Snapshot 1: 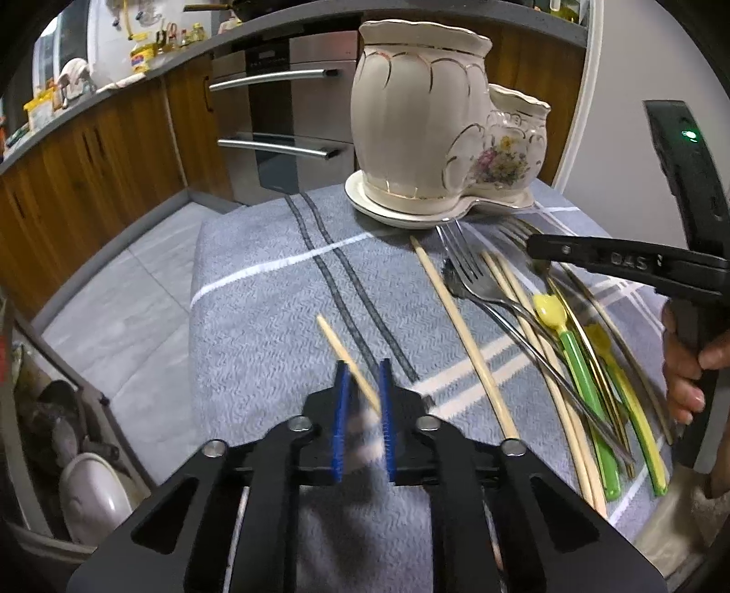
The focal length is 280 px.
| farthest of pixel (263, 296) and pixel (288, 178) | Pixel (288, 178) |
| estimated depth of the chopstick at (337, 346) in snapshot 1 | 14 cm |
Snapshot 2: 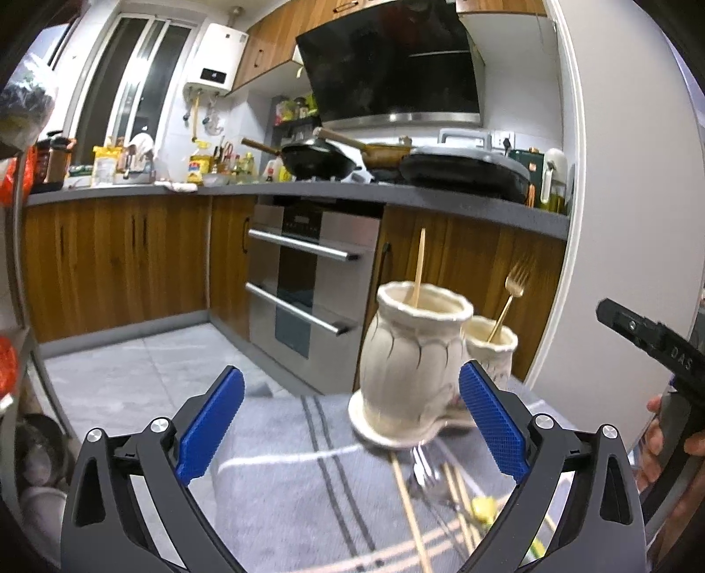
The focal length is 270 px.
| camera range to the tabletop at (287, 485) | 18 cm |
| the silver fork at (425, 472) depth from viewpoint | 21 cm |
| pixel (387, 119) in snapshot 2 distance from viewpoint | 111 cm |
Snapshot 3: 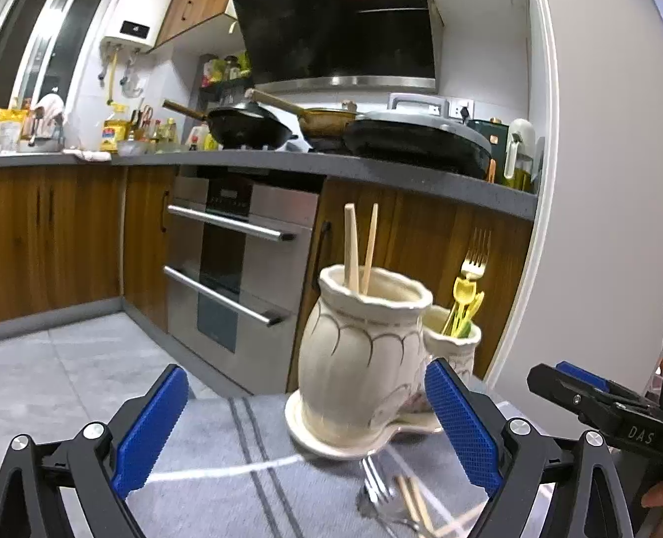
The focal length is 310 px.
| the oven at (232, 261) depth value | 81 cm |
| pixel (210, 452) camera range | 20 cm |
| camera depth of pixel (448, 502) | 19 cm |
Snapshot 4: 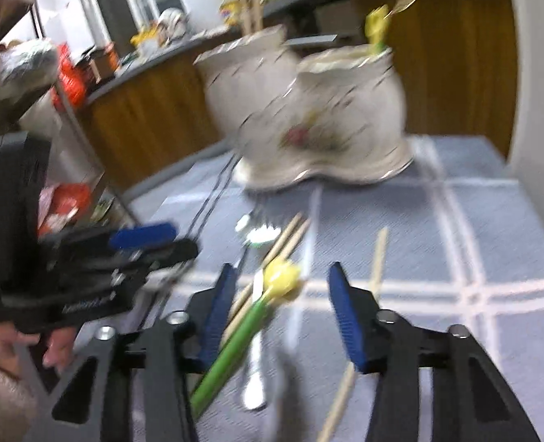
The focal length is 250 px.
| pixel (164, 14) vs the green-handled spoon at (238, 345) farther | Pixel (164, 14) |
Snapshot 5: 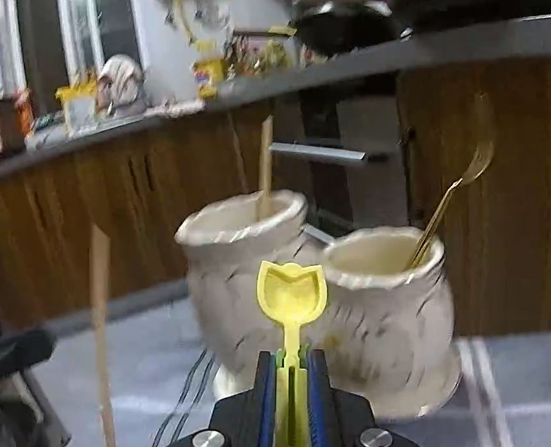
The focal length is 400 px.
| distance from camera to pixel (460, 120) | 49 cm |
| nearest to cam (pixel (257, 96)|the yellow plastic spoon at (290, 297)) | The yellow plastic spoon at (290, 297) |
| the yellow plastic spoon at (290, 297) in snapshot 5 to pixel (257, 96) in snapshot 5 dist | 107 cm |
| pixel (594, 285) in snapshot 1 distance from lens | 18 cm |
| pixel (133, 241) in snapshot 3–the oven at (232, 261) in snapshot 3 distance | 68 cm |
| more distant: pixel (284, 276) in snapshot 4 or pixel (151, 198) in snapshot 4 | Pixel (151, 198) in snapshot 4 |
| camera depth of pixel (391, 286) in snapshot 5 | 20 cm |
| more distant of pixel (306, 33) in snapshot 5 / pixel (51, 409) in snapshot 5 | Pixel (306, 33) in snapshot 5 |
